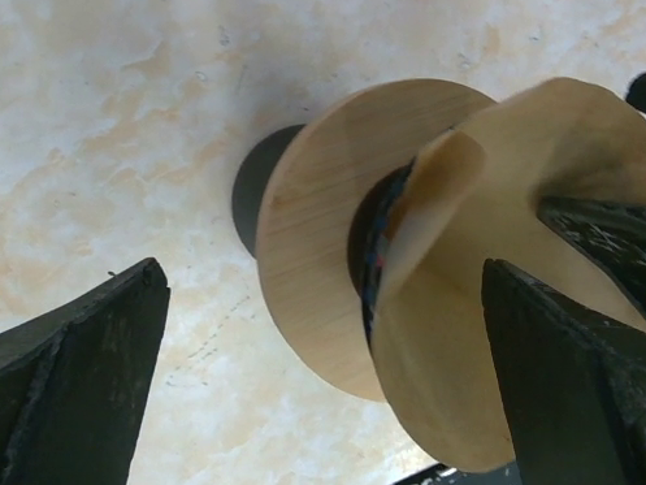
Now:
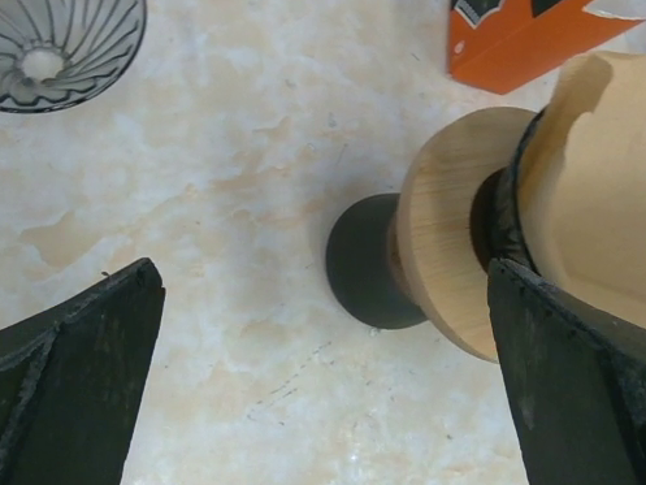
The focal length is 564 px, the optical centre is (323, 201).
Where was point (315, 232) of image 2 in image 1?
[217, 179]
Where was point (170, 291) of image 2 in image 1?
[56, 275]
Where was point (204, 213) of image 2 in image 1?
[78, 182]
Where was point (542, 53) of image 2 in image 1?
out of view
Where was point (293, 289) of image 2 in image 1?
[199, 248]
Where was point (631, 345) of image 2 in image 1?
on the gripper
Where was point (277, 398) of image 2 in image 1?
[196, 360]
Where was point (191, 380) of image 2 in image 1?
hidden
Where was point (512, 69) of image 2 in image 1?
out of view
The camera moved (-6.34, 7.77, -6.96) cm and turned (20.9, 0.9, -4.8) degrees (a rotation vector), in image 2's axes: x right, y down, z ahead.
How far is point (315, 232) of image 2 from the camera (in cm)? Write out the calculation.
Match in image 1: (217, 179)
Lens distortion: small
Corrected for the turn = (217, 179) rotated by (-20.9, -0.9, 4.8) degrees = (195, 382)
Disparity in y = 382 − 232 = 150 px
Pixels from centre = 382 − 201 = 181 px
Depth = (focal length × move down − pixels from centre × move ahead) ÷ disparity = (564 × 7.77 − 181 × (-6.96)) ÷ 150 = (4382.28 − (-1259.76)) ÷ 150 = 5642.04 ÷ 150 = 37.6 cm
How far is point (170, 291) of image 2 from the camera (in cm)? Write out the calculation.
Match in image 1: (56, 275)
Lens distortion: small
Corrected for the turn = (56, 275) rotated by (-20.9, -0.9, 4.8) degrees = (-3, 479)
Disparity in y = 479 − 291 = 188 px
Pixels from centre = 479 − 201 = 278 px
Depth = (focal length × move down − pixels from centre × move ahead) ÷ disparity = (564 × 7.77 − 278 × (-6.96)) ÷ 188 = (4382.28 − (-1934.88)) ÷ 188 = 6317.16 ÷ 188 = 33.6 cm
